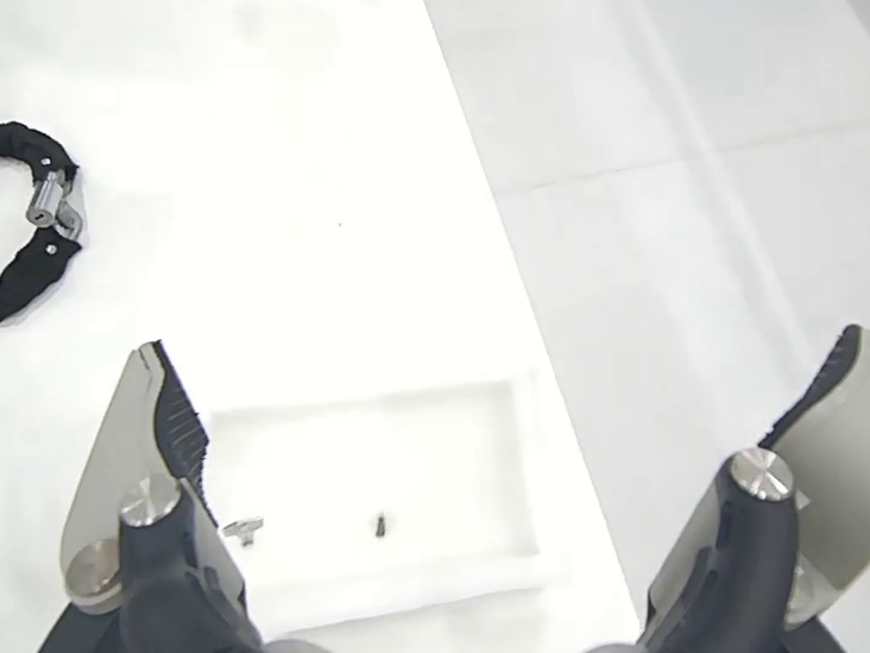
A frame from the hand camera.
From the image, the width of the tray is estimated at 19.0 cm.
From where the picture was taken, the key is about 39.1 cm away.
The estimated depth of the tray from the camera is 42.0 cm.
